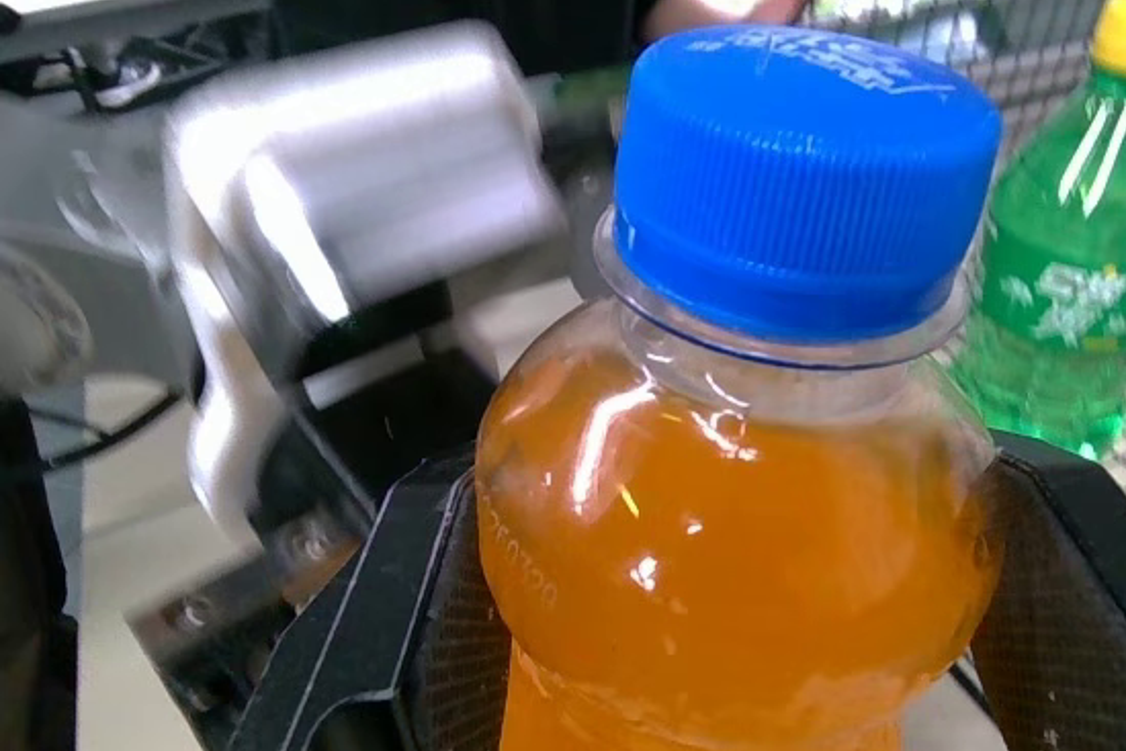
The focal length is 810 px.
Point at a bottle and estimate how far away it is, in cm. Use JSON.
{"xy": [740, 553], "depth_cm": 6.8}
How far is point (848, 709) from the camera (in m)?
0.07
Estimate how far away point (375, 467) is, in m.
0.12
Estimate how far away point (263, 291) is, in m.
0.09
